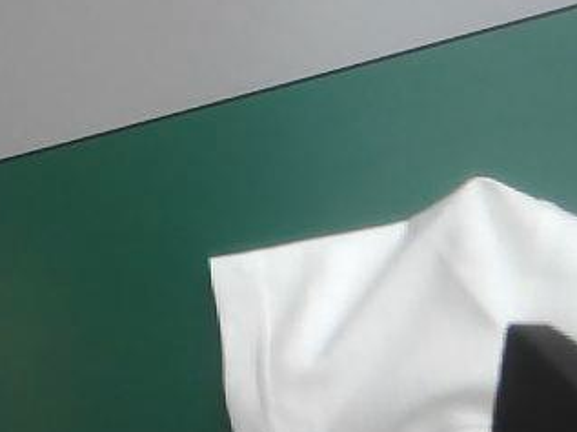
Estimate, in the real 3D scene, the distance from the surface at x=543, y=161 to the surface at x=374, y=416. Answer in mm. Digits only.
131
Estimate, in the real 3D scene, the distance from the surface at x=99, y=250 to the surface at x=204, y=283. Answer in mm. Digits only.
54
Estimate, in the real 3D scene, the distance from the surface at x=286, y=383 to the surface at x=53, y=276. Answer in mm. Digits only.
123
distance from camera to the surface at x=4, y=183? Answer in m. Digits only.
0.432
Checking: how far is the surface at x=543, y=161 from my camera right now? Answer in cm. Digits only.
38.7
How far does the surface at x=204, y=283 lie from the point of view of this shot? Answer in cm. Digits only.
39.0
